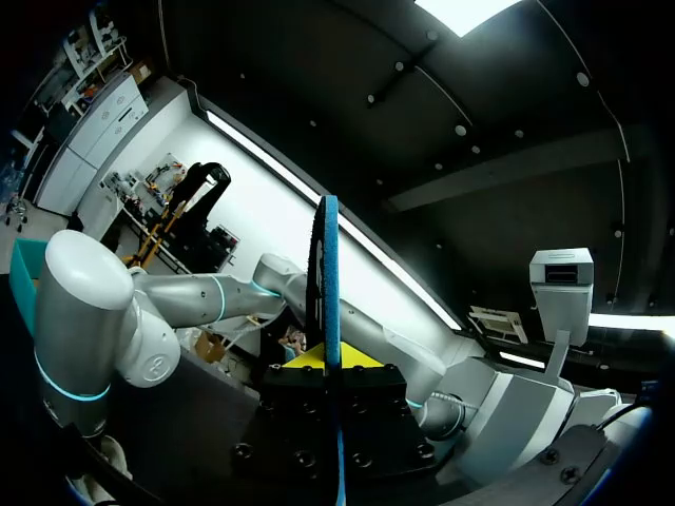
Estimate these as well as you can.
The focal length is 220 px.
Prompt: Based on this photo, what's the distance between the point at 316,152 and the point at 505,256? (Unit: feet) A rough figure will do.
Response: 10

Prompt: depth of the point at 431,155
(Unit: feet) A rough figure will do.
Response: 7

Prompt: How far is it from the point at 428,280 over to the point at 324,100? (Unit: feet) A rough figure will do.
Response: 11

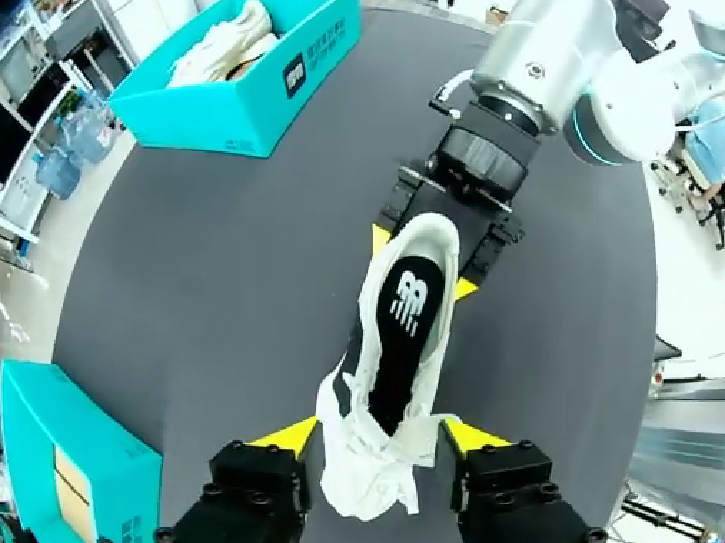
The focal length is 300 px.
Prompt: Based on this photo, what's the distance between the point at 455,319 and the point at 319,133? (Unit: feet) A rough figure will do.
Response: 1

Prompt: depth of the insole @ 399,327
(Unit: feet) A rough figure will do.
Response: 1

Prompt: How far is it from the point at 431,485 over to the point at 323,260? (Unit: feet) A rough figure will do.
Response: 1

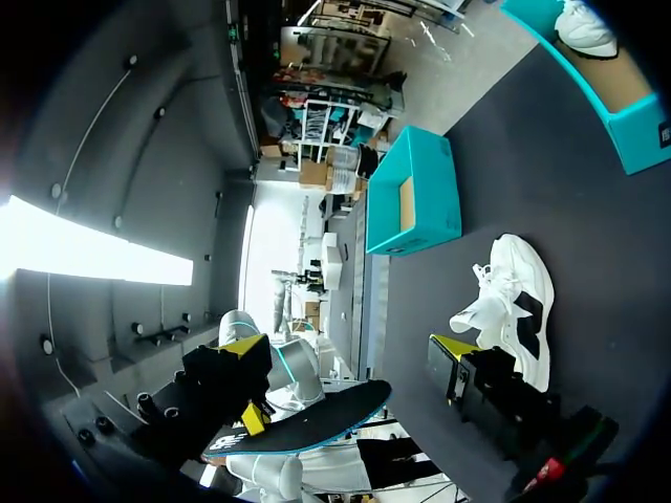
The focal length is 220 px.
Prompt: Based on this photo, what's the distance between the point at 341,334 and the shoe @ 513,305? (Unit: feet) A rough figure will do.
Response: 6

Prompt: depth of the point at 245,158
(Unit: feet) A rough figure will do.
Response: 14

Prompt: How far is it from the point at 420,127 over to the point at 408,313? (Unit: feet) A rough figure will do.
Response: 8

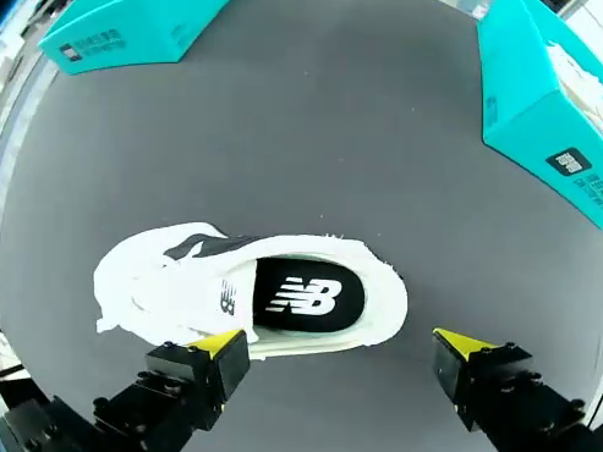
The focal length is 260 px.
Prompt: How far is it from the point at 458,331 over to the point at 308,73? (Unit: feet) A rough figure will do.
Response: 1

